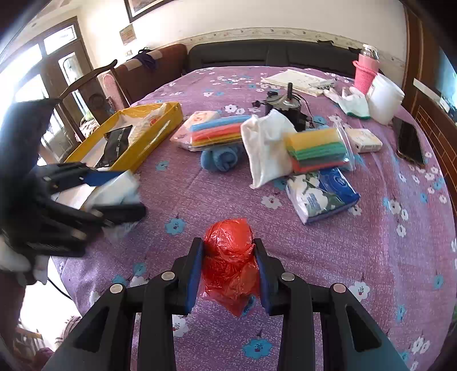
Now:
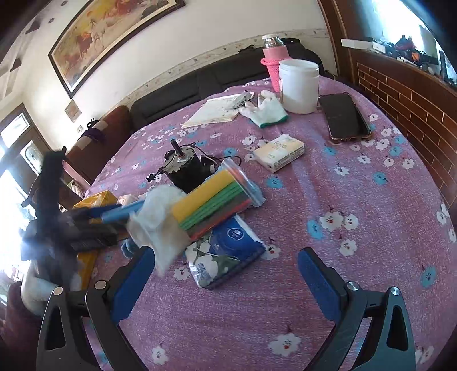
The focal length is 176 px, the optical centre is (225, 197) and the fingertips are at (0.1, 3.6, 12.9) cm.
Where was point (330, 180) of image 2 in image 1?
[396, 179]
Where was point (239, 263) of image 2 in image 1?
[342, 205]
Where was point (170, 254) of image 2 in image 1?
[272, 174]
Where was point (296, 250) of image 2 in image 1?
[372, 216]
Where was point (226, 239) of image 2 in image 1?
[333, 182]
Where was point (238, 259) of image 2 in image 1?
[343, 202]
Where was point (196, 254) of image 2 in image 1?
[307, 185]
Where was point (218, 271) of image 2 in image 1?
[327, 206]
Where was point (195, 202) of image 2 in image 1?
[312, 140]
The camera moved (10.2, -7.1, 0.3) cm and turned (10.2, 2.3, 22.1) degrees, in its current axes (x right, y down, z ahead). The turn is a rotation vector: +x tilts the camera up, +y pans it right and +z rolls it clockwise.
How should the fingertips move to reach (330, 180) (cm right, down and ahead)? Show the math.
Match in image 1: (396, 179)
Lens distortion: too large to triangulate
Depth by eye ≈ 19.6 cm
Right of the camera ≈ 13.5 cm
Down from the camera ≈ -2.1 cm
Offset = (right, down, depth) - fingertips = (13.5, -2.1, 19.6) - (0.1, 3.6, 12.9) = (13.4, -5.7, 6.7) cm
Is that point where the fingertips would close? no
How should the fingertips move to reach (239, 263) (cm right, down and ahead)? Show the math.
Match in image 1: (342, 205)
Lens distortion: too large to triangulate
Depth by eye ≈ 15.5 cm
Right of the camera ≈ 1.2 cm
Down from the camera ≈ 6.2 cm
Offset = (right, down, depth) - fingertips = (1.2, 6.2, 15.5) - (0.1, 3.6, 12.9) = (1.1, 2.6, 2.6) cm
Is that point where the fingertips would close? no
